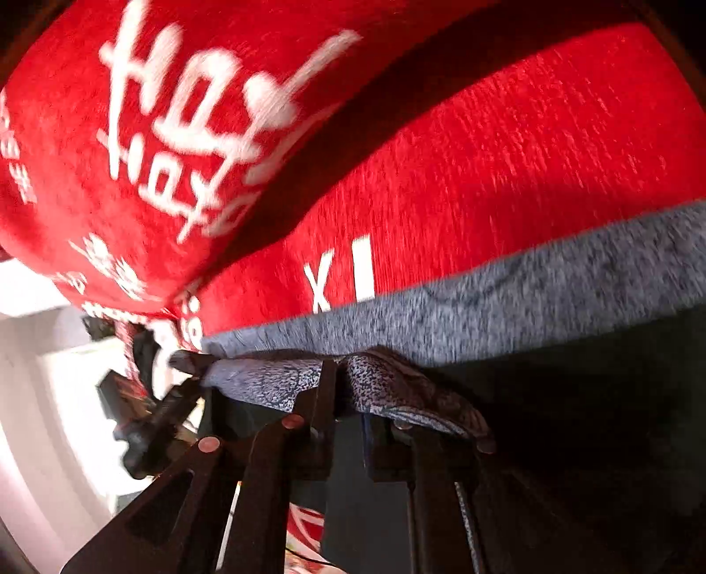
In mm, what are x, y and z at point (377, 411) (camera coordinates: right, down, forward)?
(10, 37, 86)

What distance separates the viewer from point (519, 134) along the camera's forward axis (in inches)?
3.35

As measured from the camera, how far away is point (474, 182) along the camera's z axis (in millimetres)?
107

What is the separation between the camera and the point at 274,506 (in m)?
0.046

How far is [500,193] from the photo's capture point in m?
0.098

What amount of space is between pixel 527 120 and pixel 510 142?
1.5cm

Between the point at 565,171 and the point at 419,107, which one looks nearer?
the point at 565,171

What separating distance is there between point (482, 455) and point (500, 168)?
4.39 inches

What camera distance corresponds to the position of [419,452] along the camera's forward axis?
62mm

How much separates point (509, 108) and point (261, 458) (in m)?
0.164

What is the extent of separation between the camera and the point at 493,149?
0.096 m

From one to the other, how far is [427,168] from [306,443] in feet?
0.438

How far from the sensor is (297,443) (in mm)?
72

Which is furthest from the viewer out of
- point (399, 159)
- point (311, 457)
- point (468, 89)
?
point (399, 159)

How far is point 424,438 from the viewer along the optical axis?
0.068m

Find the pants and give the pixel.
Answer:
(581, 291)

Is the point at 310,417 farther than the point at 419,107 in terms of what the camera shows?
No

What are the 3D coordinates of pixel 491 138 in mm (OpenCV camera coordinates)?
(66, -75, 96)
